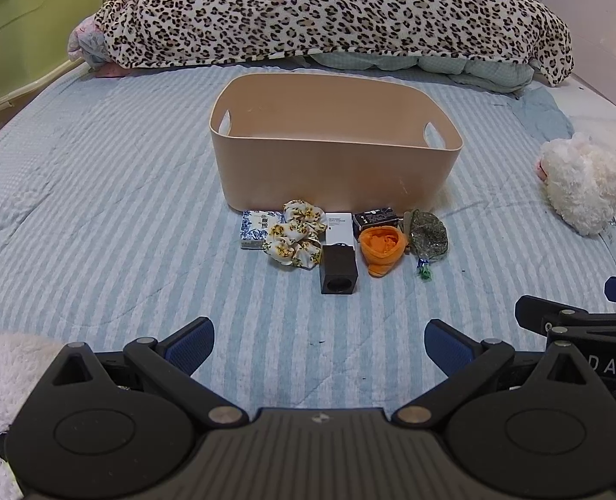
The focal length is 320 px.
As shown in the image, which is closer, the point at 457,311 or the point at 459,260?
the point at 457,311

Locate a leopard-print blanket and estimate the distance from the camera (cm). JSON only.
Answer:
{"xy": [320, 9], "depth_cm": 61.5}

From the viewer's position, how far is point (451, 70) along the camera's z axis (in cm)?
75.6

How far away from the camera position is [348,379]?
262 millimetres

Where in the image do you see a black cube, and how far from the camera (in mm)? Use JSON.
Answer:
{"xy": [339, 269], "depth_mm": 305}

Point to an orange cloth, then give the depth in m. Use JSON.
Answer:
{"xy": [381, 247], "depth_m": 0.345}

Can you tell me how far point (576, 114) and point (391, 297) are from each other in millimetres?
833

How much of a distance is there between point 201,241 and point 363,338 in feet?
0.68

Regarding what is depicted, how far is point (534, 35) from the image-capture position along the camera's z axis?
0.57 m

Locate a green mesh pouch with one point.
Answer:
(428, 234)

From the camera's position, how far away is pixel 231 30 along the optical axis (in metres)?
0.66

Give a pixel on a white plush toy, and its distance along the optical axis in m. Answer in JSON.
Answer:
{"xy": [581, 184], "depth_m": 0.347}

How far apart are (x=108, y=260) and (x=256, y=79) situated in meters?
0.32

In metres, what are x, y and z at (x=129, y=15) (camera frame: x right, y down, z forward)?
(-0.510, -0.650, 0.617)

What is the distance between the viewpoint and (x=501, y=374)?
0.245 ft

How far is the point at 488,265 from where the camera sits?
344mm

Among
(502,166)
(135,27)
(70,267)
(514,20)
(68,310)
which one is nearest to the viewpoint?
(68,310)

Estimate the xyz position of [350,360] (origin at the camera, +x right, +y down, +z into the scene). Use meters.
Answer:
(0.037, 0.098, 0.274)

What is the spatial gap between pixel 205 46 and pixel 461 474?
0.91 meters

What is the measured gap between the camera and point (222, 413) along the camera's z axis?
62mm

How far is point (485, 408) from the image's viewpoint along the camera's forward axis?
56mm

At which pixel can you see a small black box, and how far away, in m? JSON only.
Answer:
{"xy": [375, 217], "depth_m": 0.359}

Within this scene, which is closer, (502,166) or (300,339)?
(300,339)
